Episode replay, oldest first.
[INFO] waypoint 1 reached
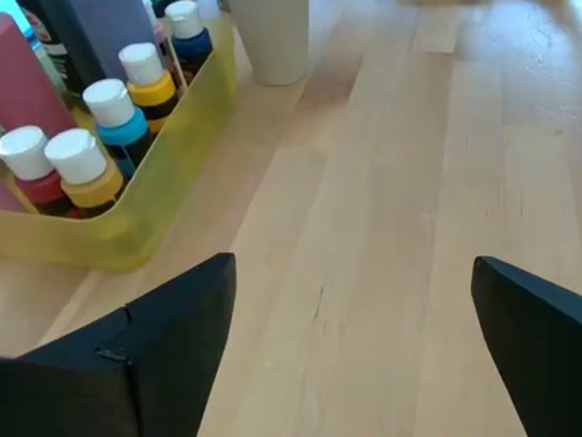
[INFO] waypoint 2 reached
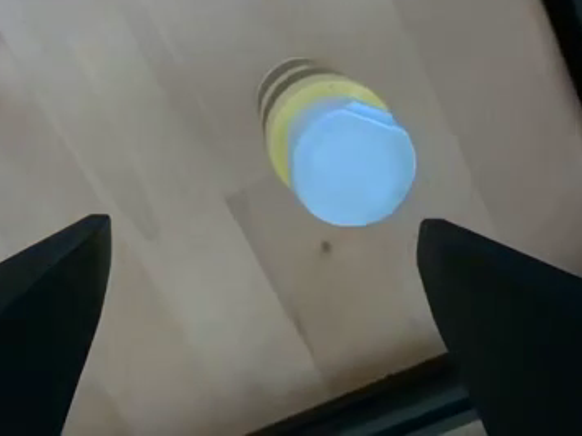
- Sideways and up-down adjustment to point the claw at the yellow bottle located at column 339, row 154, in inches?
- Right by 0.7 inches, up by 0.6 inches
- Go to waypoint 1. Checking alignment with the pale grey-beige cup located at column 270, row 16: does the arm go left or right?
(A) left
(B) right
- A
